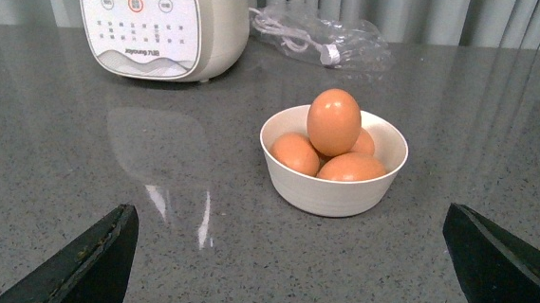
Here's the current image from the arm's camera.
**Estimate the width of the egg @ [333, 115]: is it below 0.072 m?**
Yes.

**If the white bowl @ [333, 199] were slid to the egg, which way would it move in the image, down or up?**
Up.

